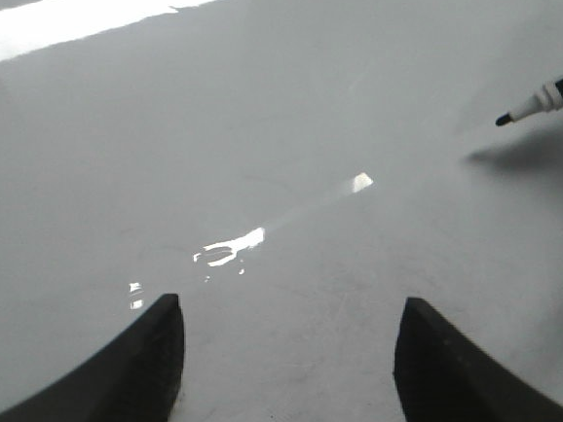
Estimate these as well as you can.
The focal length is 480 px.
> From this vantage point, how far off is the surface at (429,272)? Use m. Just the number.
0.238
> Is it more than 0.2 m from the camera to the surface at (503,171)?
yep
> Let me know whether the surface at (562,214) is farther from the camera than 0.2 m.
yep
